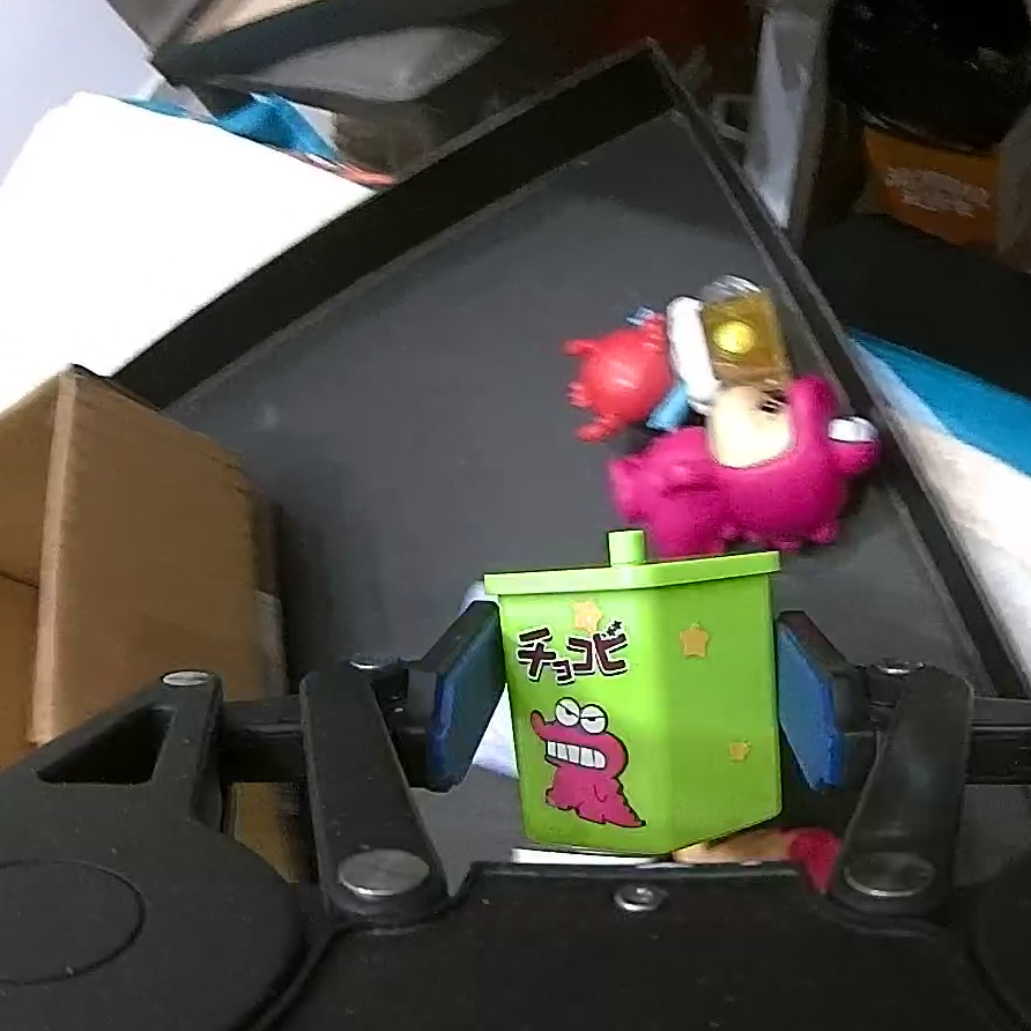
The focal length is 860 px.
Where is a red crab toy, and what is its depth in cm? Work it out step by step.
Location: (623, 377)
Opposite edges: (569, 391), (669, 366)
Size in the image = √((669 - 569)² + (391 - 366)²) = 103 px
True size ≈ 3.0 cm
Depth = focal length × true size / size in the image = 860 × 3.0 / 103 = 25.0 cm
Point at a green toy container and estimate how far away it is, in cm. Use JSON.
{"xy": [636, 668], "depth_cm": 11.7}
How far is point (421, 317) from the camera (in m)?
0.30
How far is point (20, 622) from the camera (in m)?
0.29
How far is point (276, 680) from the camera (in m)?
0.24
